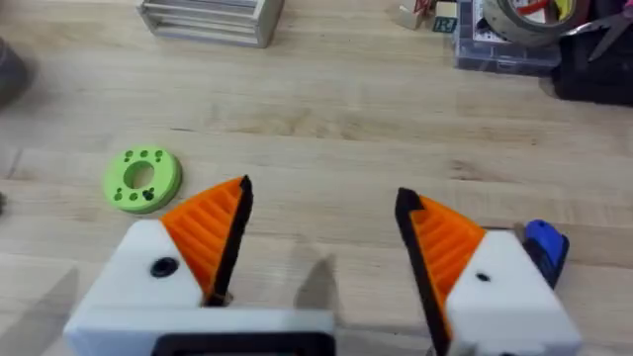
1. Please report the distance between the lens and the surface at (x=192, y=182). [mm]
454 mm
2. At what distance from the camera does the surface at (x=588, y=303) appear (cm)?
37.7 cm
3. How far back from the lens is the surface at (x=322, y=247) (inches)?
16.3 in
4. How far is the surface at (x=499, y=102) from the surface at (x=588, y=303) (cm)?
25.6 cm
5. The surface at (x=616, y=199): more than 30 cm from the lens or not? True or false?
true
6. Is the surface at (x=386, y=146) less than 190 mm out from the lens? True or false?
false
